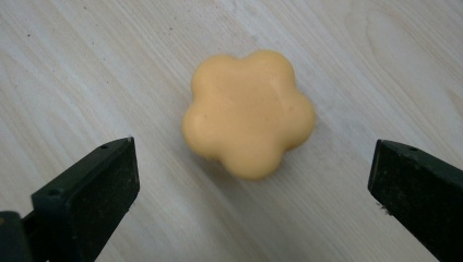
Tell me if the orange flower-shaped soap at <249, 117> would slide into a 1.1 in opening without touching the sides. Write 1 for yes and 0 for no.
0
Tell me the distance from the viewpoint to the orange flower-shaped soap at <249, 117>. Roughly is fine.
It's roughly 11 cm from the lens.
